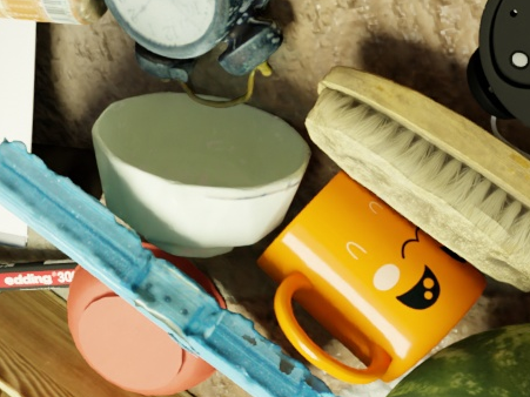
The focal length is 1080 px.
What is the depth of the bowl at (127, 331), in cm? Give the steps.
Endpoints: (66, 305), (225, 305)
Actual size ≈ 10.9 cm
Size in the image = 225 - 66 = 159 px
Depth = focal length × actual size / size in the image = 1080 × 10.9 / 159 = 74.0 cm
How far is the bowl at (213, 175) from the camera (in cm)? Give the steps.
Endpoints: (95, 160), (310, 160)
Actual size ≈ 11.7 cm
Size in the image = 310 - 95 = 215 px
Depth = focal length × actual size / size in the image = 1080 × 11.7 / 215 = 58.8 cm
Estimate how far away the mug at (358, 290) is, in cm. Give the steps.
Endpoints: (286, 225), (432, 350)
Actual size ≈ 10.2 cm
Size in the image = √((432 - 286)² + (350 - 225)²) = 192 px
Depth = focal length × actual size / size in the image = 1080 × 10.2 / 192 = 57.4 cm
